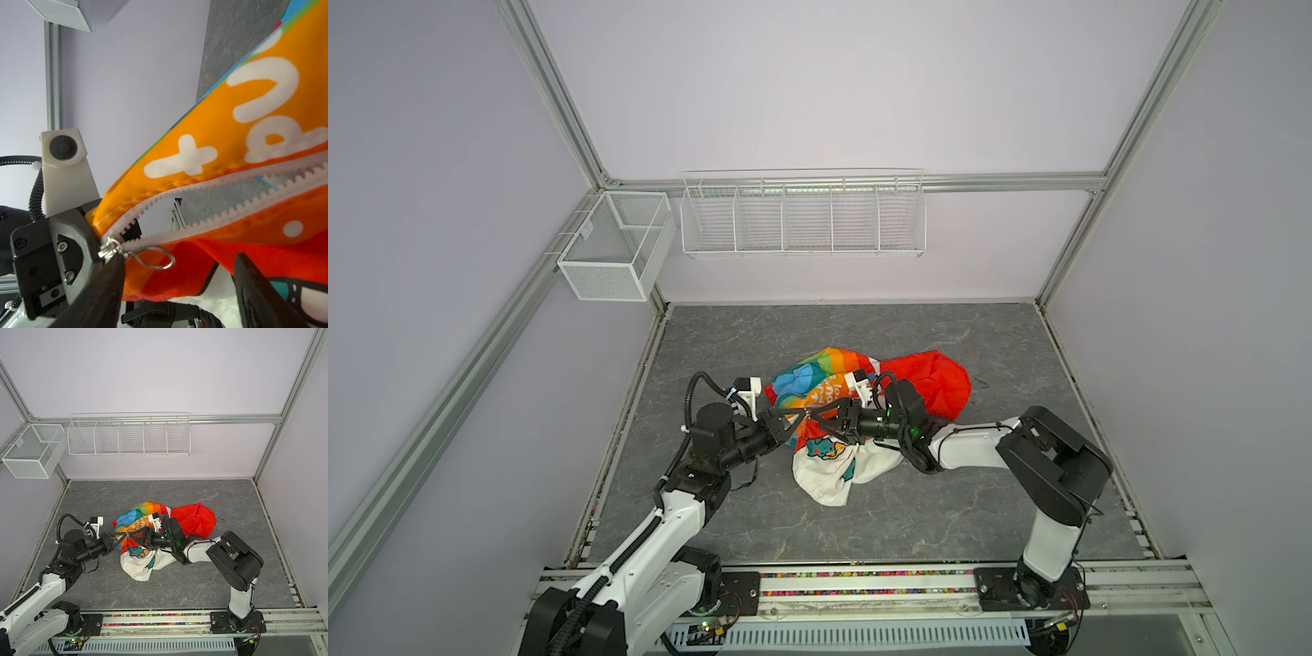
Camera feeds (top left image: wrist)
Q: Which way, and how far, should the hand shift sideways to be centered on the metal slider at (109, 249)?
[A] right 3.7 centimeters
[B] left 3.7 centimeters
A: B
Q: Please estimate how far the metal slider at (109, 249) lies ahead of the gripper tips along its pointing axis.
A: 0.9 centimeters
